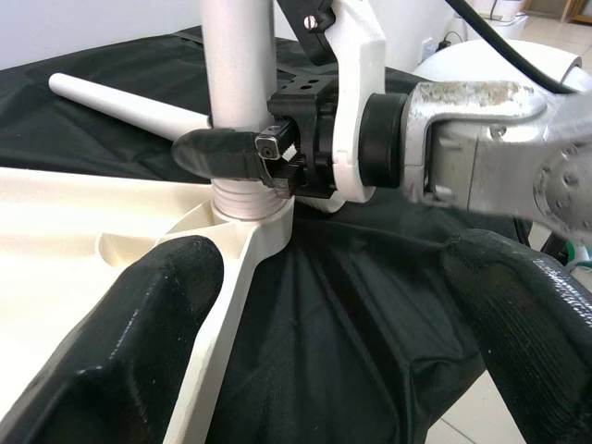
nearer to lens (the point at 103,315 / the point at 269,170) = the point at 103,315
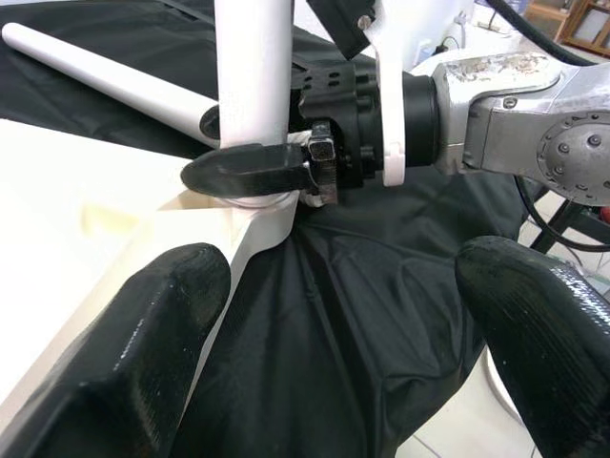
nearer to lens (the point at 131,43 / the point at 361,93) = the point at 361,93
